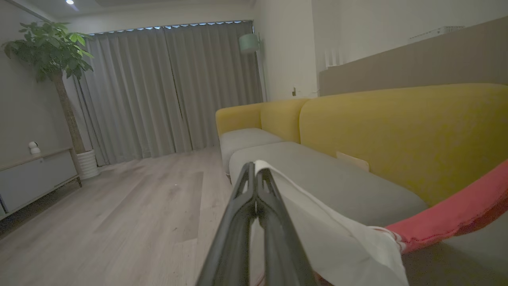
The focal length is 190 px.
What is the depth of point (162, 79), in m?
3.23
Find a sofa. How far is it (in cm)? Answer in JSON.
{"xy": [397, 130], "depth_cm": 73.3}
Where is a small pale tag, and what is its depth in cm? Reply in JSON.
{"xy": [352, 161], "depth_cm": 100.2}
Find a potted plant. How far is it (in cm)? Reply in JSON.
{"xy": [51, 52], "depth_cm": 210.4}
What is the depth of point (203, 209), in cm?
142.4
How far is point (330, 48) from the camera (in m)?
1.72
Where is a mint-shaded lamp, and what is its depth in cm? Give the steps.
Position in the image: (249, 43)
Opposite edges: (239, 45), (259, 41)
Apparent span = √((259 - 239)² + (45 - 41)²) = 20 px
Actual span ≈ 31.2 cm
Depth = focal length · actual span / apparent span = 190 · 31.2 / 20 = 296.4 cm
